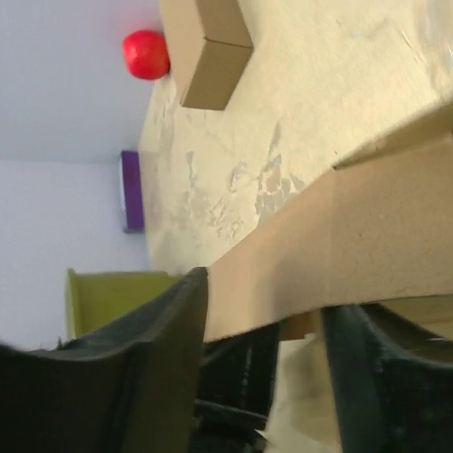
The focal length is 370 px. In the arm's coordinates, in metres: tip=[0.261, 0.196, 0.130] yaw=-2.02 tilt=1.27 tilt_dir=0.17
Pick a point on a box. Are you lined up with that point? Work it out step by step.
Box: at (209, 42)
Spot straight below the gripper: (281, 275)
Offset right in the image ≈ -0.193 m
Offset up in the image ≈ 0.199 m
Image right, in the arm's axes = (cos(yaw), sin(yaw)) = (cos(-2.02), sin(-2.02)) = (-0.434, -0.901)
Image up, in the arm's axes = (-sin(yaw), cos(yaw)) = (0.901, -0.434)
Move = offset right * image right + offset up * image up = -0.193 * (-0.434, -0.901) + 0.199 * (0.901, -0.434) = (0.263, 0.088) m
New position = tip + move = (0.261, 0.196) + (0.263, 0.088) = (0.524, 0.284) m
Distance to move = sqrt(0.263^2 + 0.088^2) = 0.277 m
Lined up (within 0.02 m)? 0.277 >= 0.02, so no
